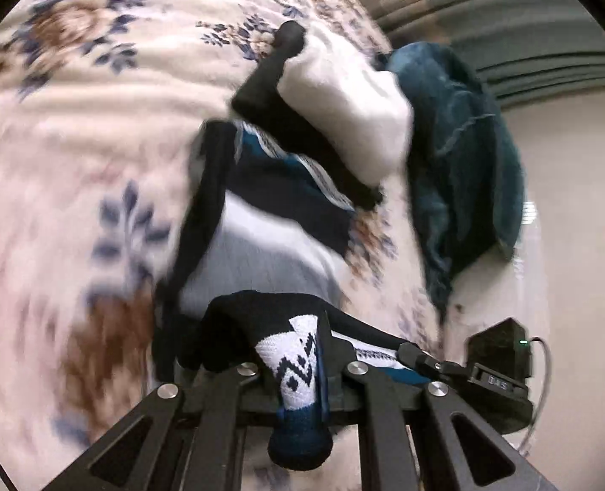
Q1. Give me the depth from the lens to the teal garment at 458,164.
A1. I'd say 62.5 cm.

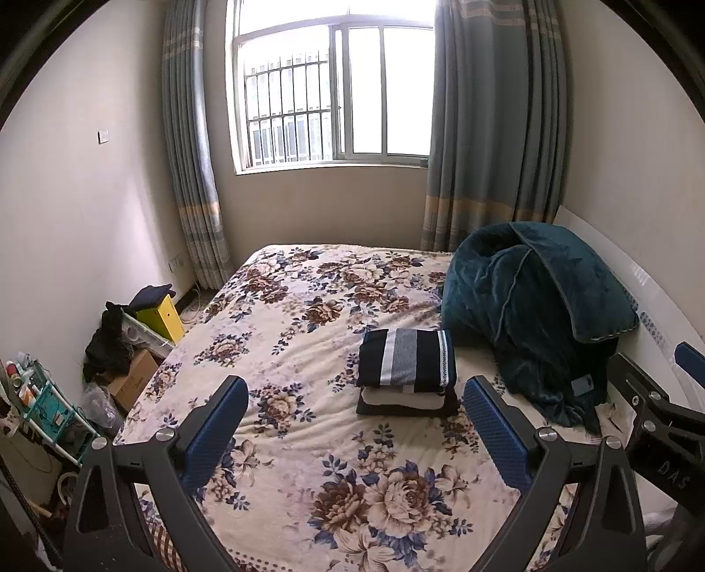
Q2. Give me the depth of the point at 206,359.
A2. I'd say 91.3 cm.

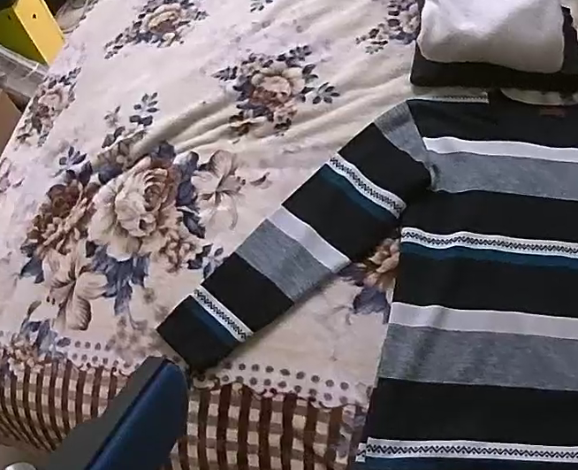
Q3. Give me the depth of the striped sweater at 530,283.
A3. I'd say 65.2 cm.

